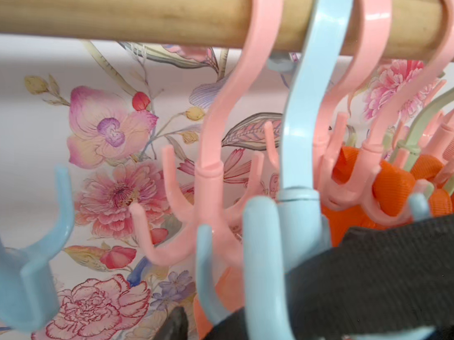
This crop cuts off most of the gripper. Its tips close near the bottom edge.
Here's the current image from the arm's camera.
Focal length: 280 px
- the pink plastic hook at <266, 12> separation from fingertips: 9 cm.
